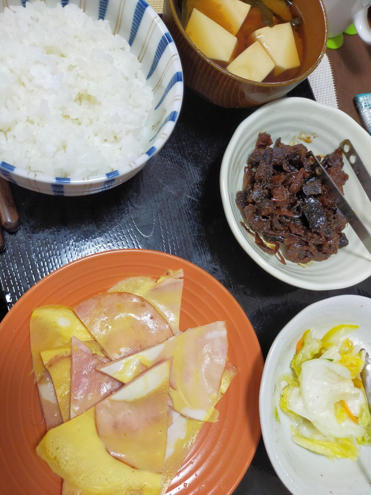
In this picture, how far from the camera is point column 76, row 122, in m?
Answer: 0.315 meters
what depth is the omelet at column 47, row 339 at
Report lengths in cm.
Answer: 31.7 centimeters
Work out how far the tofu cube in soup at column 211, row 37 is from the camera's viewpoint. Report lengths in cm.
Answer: 33.3 centimeters
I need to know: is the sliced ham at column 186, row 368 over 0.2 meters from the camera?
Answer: yes
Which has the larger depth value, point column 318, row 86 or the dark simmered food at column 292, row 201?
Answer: point column 318, row 86
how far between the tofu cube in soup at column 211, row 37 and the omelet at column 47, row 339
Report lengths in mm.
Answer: 215 millimeters
